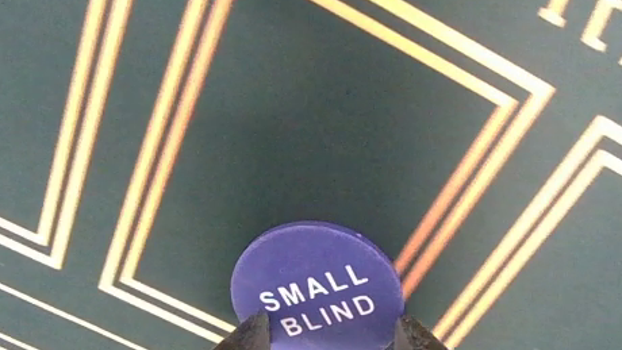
the depth at the blue disc? Answer in a sentence. The camera is 14.3 centimeters from the blue disc.
Is my end effector aligned on the blue disc inside 3 centimeters? yes
